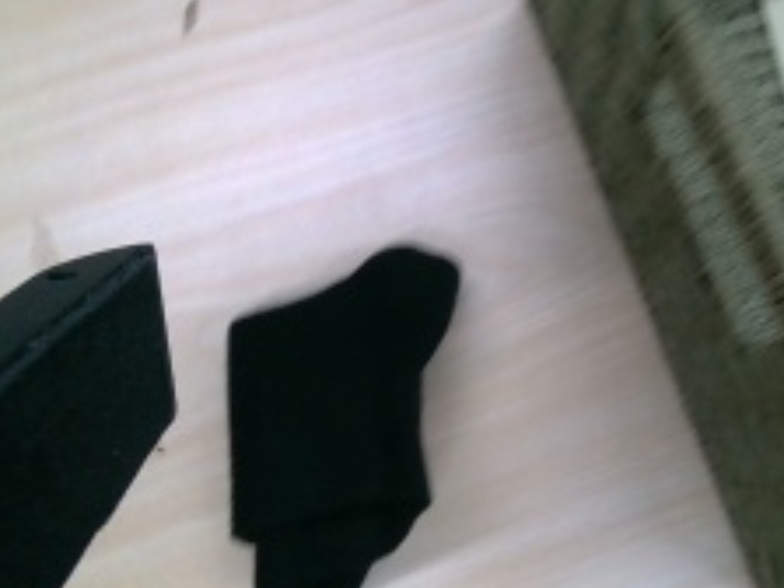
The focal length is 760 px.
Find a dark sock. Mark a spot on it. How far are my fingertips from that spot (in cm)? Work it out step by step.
Where the fingertips would meet: at (554, 287), depth ≈ 11.2 cm
Dark sock: at (330, 355), depth ≈ 27.5 cm
Forward = object depth - fingertip depth = 27.5 - 11.2 = 16.3 cm
Right of the fingertips ≈ -6.6 cm
Down from the fingertips ≈ 2.7 cm
Total distance = √(forward² + right² + down²) = √(16.3² + (-6.6)² + 2.7²) = 17.8 cm
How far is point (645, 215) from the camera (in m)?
0.261
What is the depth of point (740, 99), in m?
0.306
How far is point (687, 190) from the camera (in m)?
0.218
